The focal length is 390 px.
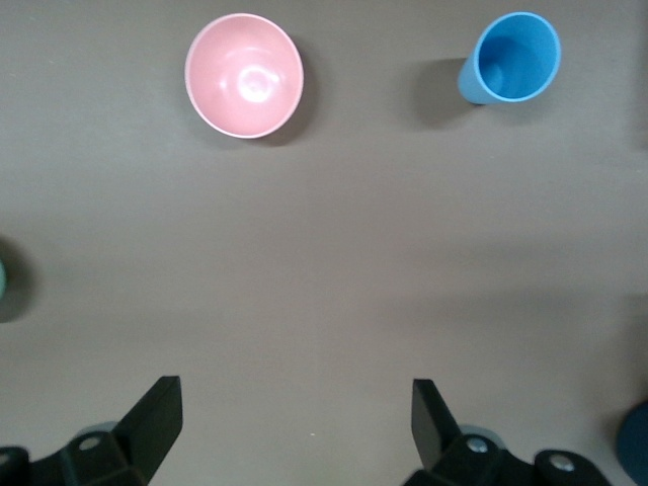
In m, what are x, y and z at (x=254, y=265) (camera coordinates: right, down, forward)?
(-0.100, 0.029, 0.544)

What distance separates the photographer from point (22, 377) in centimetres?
59.6

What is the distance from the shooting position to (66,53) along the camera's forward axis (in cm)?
50.1

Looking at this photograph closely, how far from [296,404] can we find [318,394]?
38mm

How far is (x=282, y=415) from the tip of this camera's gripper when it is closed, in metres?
0.47

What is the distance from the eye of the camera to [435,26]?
0.48m

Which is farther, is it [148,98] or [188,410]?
[188,410]

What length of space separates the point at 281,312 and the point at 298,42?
1.171ft

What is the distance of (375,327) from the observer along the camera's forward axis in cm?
55.4

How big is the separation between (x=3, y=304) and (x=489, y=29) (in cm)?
73.1

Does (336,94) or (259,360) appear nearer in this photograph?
(336,94)

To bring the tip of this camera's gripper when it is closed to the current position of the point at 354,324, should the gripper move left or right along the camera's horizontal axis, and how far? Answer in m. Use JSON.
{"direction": "right", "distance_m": 0.051}

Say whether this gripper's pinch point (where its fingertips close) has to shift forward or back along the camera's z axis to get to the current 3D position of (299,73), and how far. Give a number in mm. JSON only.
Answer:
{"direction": "forward", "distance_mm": 283}

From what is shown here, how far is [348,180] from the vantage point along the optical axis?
1.695ft

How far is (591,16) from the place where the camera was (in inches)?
18.38

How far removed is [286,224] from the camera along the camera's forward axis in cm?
53.1

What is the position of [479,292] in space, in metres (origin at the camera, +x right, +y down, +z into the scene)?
(0.210, 0.065, 0.538)

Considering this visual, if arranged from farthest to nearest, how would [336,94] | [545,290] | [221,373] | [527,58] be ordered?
[221,373]
[545,290]
[336,94]
[527,58]

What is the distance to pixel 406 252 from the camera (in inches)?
20.93

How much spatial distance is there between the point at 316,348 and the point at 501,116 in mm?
398

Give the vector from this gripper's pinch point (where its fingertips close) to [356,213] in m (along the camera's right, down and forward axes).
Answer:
(0.051, -0.102, 0.361)

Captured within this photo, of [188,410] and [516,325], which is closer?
[516,325]

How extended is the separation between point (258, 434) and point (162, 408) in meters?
0.52

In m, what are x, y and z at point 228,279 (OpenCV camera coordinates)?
(-0.138, 0.050, 0.550)

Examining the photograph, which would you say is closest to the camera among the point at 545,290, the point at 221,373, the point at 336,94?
the point at 336,94

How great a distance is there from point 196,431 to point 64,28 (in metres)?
0.59

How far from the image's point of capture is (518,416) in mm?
571
